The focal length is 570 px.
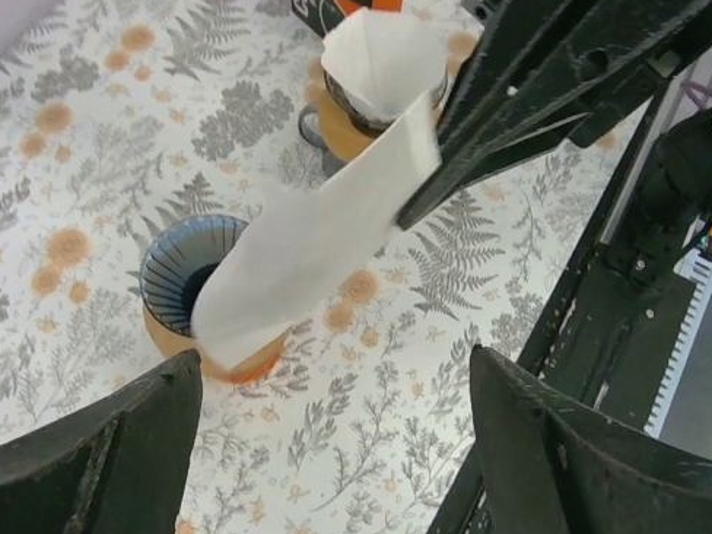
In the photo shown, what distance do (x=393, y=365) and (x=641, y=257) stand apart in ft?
0.965

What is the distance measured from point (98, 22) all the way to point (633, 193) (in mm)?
686

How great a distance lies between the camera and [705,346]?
600mm

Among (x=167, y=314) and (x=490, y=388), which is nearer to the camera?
(x=490, y=388)

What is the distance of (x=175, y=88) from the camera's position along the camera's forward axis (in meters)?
0.691

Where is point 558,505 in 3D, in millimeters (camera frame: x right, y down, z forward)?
(31, 37, 88)

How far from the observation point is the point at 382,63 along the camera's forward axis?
519 mm

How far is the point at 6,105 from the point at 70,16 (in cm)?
14.8

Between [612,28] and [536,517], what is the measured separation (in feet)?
0.437

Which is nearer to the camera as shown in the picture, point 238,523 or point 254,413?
point 238,523

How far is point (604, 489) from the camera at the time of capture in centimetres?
7.3

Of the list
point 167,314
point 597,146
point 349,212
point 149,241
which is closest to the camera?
point 349,212

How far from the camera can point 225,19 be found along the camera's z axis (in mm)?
737

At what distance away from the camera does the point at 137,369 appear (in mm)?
558

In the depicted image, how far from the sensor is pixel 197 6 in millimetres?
743

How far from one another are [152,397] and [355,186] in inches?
3.94

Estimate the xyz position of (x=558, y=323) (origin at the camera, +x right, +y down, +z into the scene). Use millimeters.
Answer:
(212, 59, 605)

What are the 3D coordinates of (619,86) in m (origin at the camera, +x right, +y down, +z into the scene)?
(0.089, -0.061, 0.197)

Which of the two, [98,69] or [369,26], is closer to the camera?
[369,26]

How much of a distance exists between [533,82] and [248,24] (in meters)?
0.643

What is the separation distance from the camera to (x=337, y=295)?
60.1 cm

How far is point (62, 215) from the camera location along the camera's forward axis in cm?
61.8

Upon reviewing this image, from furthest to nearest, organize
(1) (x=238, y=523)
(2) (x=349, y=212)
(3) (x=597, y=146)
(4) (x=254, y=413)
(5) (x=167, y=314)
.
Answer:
(3) (x=597, y=146) → (4) (x=254, y=413) → (1) (x=238, y=523) → (5) (x=167, y=314) → (2) (x=349, y=212)
